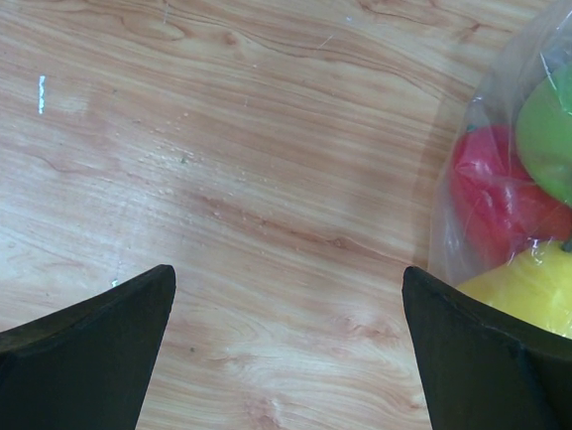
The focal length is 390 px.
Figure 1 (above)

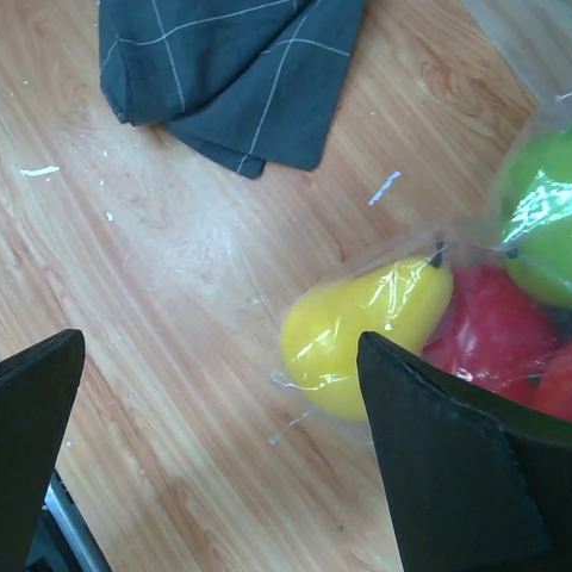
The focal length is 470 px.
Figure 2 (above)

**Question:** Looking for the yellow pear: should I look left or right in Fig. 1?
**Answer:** right

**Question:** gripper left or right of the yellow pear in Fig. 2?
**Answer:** left

